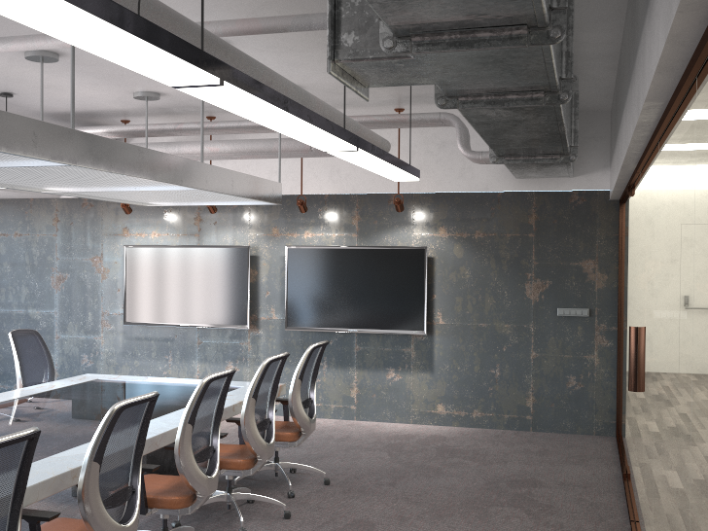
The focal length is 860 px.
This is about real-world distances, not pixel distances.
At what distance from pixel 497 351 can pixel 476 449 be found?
1.36 m

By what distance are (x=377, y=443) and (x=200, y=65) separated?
5.94m

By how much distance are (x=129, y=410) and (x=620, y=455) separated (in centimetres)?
528

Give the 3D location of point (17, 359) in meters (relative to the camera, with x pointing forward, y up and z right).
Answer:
(7.24, -0.80, -2.85)

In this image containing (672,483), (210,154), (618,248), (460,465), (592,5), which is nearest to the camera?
(672,483)

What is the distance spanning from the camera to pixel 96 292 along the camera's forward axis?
34.4ft

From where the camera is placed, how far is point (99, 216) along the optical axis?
34.4ft

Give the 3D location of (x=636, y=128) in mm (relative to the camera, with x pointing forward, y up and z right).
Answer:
(4205, 659, 1363)

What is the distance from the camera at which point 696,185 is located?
9.19ft

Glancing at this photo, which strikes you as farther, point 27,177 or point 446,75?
point 27,177

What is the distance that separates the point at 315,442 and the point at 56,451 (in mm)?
4128

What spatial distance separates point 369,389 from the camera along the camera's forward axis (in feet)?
31.5

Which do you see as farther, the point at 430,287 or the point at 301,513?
the point at 430,287

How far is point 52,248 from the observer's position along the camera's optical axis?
10.7m

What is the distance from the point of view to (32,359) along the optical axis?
7.43 m

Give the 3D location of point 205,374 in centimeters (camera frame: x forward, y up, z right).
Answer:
(1012, -129, -175)

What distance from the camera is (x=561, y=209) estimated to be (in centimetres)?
906

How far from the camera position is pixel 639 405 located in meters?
5.59

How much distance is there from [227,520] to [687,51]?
4.44 meters

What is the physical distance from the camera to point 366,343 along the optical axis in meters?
9.61

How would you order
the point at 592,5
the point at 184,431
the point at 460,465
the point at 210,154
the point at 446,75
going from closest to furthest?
the point at 446,75, the point at 184,431, the point at 592,5, the point at 460,465, the point at 210,154

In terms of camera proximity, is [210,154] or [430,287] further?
[430,287]

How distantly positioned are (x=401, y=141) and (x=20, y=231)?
4964mm
